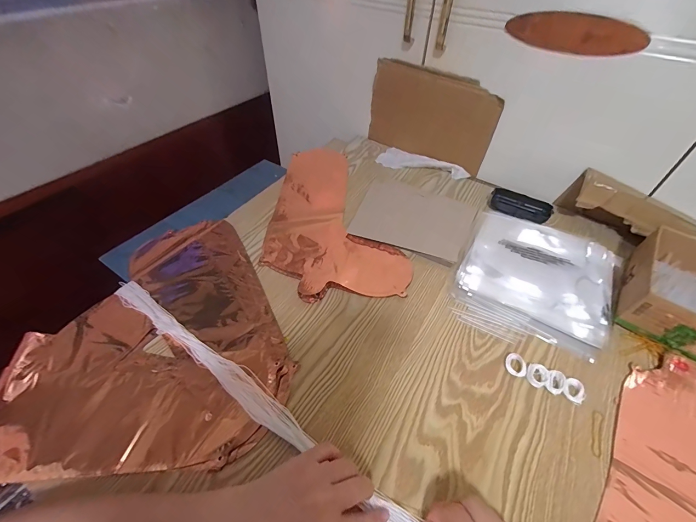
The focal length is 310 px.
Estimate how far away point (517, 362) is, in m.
0.398
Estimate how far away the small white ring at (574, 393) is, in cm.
37.9
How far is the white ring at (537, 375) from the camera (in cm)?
39.3
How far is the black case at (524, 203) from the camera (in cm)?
61.8
